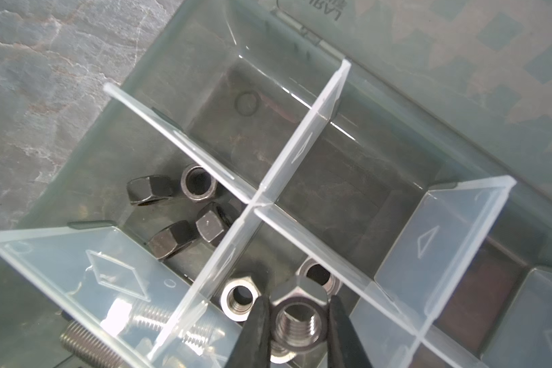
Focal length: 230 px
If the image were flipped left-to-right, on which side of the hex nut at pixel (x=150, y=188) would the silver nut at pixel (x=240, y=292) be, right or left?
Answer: Left.
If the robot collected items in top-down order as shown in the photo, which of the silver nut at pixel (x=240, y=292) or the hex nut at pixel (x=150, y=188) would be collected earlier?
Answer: The hex nut.
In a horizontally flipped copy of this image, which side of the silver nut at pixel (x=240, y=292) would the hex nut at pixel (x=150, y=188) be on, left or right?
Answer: Right.
